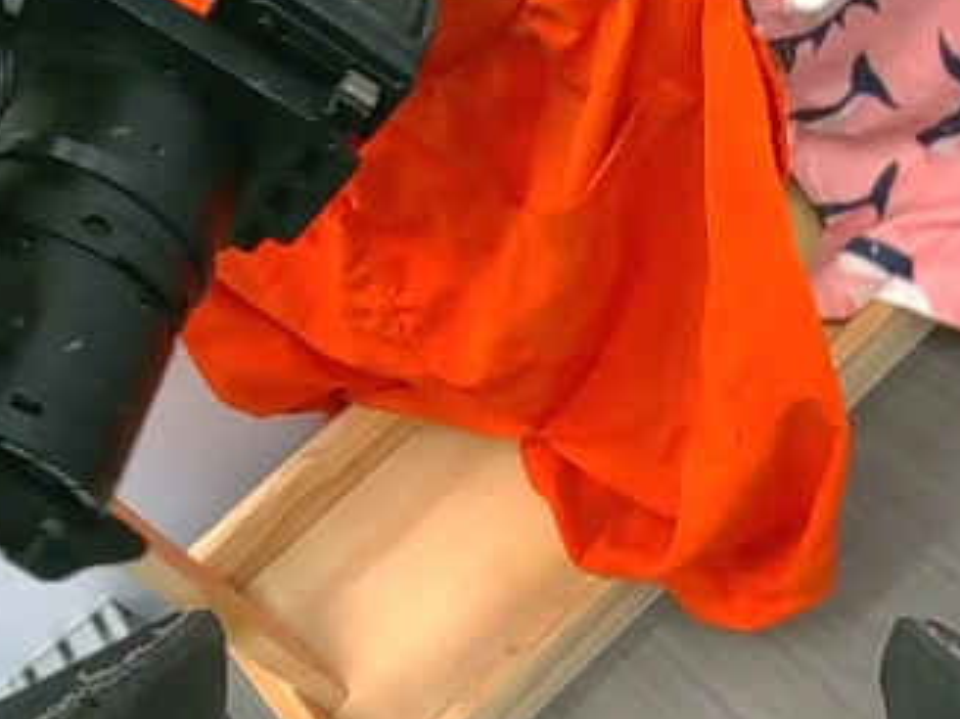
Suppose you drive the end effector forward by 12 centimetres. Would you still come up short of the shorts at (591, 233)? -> Yep.
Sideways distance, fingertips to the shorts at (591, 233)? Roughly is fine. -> 1 centimetre to the right.
